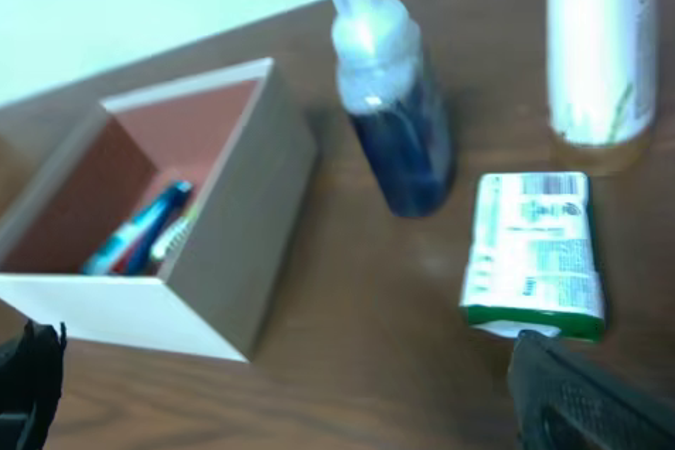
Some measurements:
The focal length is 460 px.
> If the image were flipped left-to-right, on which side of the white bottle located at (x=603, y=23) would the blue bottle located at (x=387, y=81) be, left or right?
right
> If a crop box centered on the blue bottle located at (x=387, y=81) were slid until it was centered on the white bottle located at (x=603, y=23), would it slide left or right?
right
